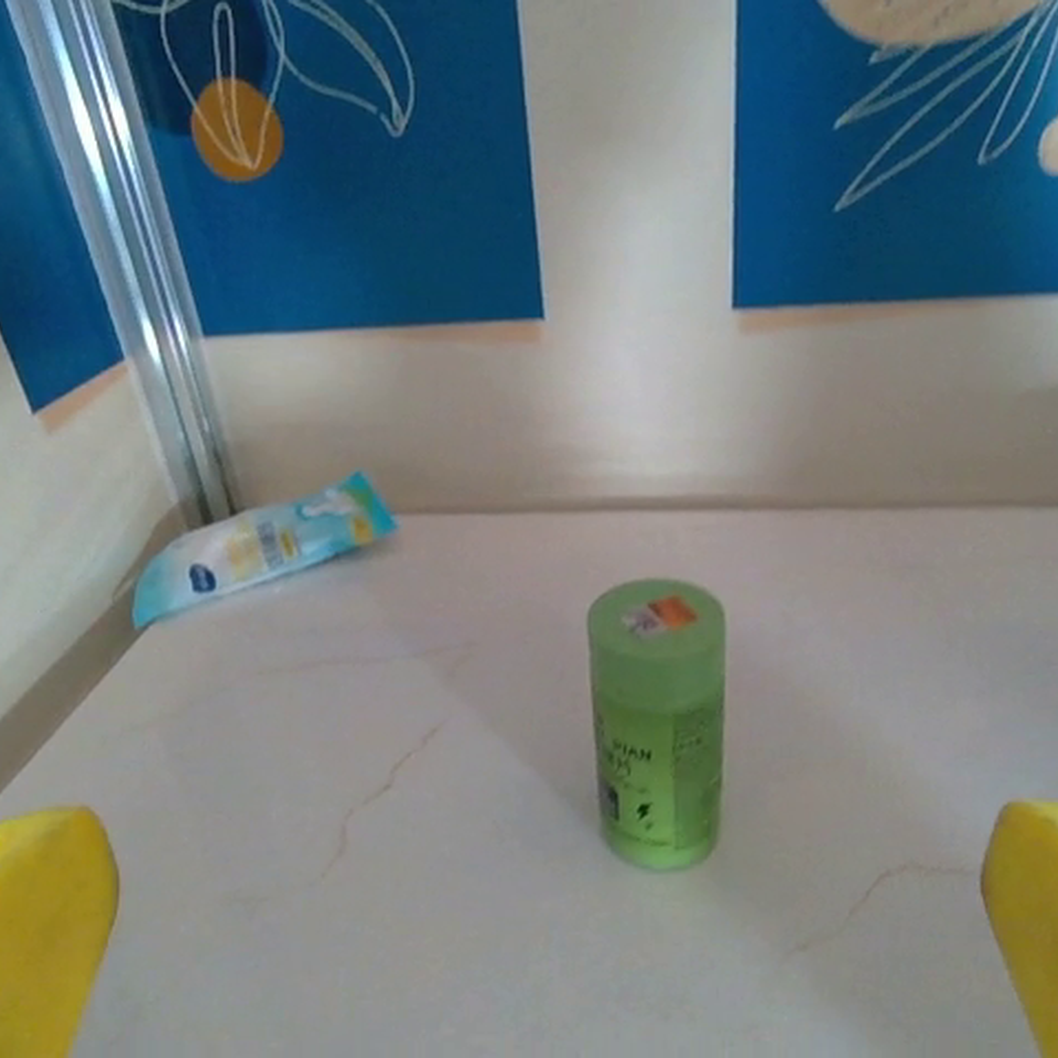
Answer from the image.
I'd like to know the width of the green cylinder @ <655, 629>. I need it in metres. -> 0.05 metres
